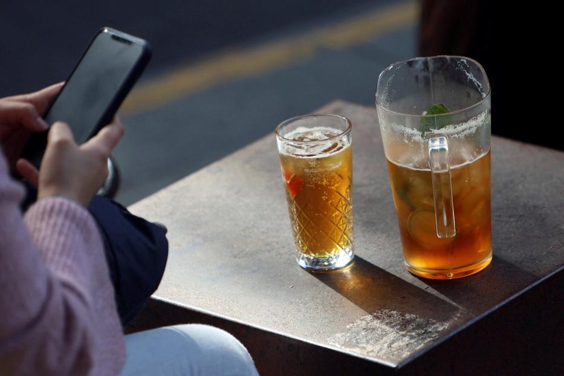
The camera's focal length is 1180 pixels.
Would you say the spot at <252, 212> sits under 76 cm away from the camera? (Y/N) N.
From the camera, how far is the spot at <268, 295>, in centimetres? 108.4 cm.
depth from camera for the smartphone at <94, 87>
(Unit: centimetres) 102.3 cm.
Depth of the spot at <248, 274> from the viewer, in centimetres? 112.8 cm.
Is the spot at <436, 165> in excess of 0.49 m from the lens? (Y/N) Y.
